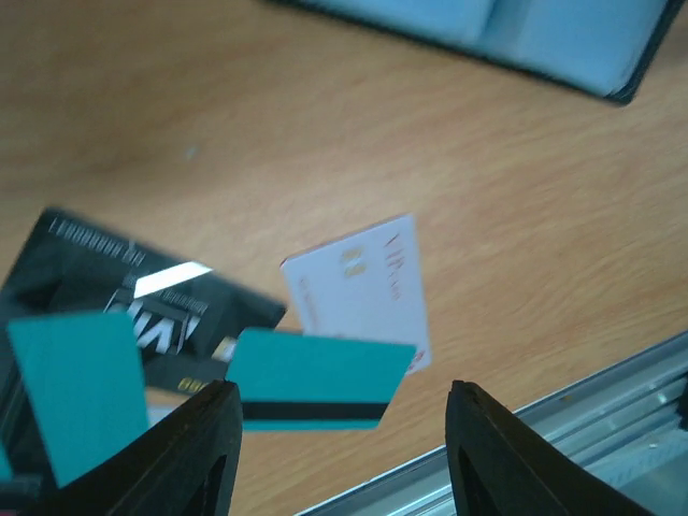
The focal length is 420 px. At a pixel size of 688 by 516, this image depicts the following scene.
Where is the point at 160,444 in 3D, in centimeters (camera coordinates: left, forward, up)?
(2.8, 6.5, -2.9)

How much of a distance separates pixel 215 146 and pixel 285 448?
0.477 feet

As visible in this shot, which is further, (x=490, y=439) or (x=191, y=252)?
(x=191, y=252)

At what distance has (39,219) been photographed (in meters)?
0.119

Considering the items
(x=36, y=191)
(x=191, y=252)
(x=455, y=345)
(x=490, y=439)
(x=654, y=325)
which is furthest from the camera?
(x=654, y=325)

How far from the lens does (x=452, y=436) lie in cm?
9.5

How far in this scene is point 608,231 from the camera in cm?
21.0

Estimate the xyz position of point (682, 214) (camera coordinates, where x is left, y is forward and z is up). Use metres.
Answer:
(-0.185, 0.225, 0.022)

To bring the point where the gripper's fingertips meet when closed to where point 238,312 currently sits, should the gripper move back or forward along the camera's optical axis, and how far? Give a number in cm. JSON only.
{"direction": "forward", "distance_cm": 6.0}

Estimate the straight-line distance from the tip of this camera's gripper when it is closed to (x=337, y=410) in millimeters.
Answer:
112

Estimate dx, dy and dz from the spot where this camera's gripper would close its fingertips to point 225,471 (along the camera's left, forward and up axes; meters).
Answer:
(0.026, -0.005, -0.013)

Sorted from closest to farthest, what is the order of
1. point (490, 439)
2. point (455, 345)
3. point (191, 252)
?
1. point (490, 439)
2. point (191, 252)
3. point (455, 345)

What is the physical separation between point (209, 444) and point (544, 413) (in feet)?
0.854

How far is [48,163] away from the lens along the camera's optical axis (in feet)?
0.372

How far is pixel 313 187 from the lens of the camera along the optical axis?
0.144m

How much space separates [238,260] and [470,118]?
0.098m

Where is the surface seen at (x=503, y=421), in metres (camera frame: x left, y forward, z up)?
(-0.028, 0.072, -0.029)

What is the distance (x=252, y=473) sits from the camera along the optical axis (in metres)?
0.199

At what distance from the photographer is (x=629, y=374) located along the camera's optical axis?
29.2 cm

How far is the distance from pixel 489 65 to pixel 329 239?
0.272 ft

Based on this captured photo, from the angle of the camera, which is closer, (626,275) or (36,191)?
(36,191)

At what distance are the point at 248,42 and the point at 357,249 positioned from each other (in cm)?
7.9

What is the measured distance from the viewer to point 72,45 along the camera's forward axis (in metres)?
0.104

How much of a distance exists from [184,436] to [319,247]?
94 mm

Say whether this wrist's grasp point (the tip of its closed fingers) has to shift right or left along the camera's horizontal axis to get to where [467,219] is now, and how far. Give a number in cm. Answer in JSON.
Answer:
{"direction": "right", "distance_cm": 5.2}

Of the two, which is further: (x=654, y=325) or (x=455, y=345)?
(x=654, y=325)

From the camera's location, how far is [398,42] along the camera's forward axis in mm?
131
